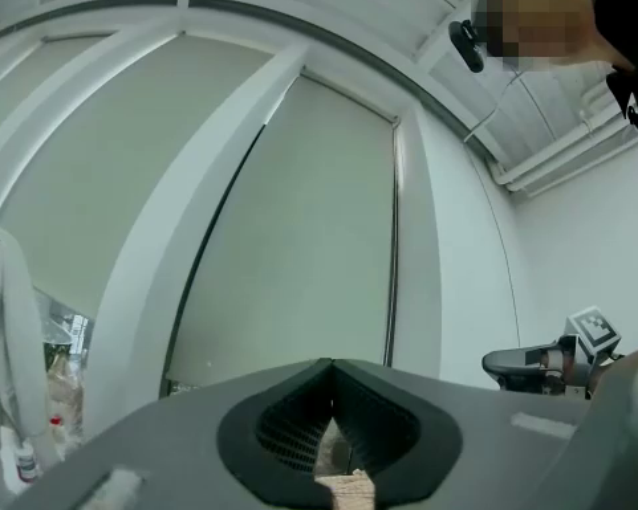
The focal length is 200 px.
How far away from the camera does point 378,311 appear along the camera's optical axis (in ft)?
2.49

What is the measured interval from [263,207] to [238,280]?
272 millimetres

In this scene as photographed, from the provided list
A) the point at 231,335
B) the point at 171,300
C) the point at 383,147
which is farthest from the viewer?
the point at 383,147

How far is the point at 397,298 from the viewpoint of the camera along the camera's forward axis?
786mm

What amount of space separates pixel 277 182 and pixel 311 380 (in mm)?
759

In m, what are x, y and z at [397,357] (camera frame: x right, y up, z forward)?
(0.297, -0.387, 0.675)

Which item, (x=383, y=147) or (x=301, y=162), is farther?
(x=383, y=147)

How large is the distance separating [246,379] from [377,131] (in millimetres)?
1383

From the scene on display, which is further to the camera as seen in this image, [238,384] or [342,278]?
[342,278]

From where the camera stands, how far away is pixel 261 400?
2.53 inches

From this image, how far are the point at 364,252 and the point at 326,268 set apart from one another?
0.622 feet

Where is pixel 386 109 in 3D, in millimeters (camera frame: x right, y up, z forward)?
(451, 1001, 1165)

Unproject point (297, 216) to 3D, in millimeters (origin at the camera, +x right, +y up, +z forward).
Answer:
(-79, 143, 736)

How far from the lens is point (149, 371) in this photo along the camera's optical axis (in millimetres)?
322

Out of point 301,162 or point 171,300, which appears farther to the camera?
point 301,162

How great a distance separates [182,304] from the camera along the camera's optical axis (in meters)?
0.51

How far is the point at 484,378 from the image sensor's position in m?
0.58

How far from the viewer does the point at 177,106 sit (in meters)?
0.56

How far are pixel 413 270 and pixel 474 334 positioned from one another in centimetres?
35.0

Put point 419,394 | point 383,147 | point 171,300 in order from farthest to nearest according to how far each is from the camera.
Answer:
point 383,147, point 171,300, point 419,394

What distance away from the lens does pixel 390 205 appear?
95.7 cm

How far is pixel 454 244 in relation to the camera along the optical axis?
2.333 feet

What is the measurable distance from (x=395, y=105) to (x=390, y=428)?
1.61 metres
